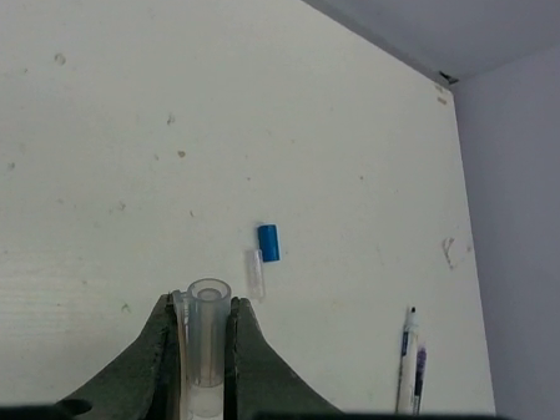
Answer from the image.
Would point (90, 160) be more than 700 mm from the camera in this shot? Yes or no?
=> no
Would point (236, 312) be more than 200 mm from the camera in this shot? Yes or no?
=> no
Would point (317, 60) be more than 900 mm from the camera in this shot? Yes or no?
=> no
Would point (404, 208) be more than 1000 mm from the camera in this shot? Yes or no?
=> no
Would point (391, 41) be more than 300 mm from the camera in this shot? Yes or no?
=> yes
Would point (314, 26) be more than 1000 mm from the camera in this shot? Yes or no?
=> no
